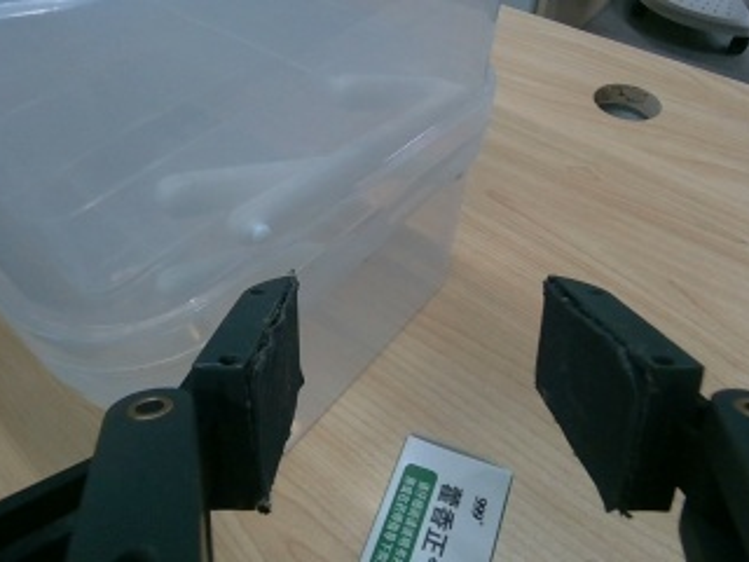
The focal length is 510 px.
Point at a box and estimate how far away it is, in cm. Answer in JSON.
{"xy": [438, 502], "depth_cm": 11.9}
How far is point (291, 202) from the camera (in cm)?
14.1
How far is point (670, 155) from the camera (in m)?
0.347
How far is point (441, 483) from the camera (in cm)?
12.1
